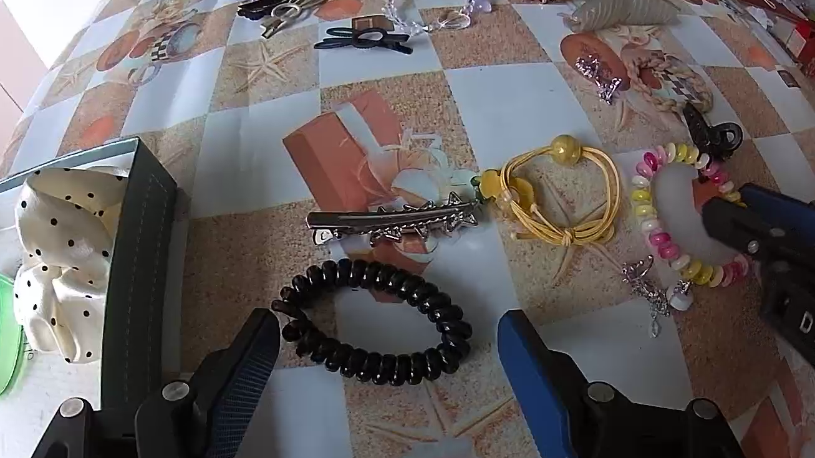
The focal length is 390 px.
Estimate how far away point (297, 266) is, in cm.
14.0
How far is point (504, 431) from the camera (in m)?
0.106
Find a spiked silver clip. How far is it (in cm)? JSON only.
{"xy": [383, 225], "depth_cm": 14.0}
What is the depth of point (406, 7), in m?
0.220
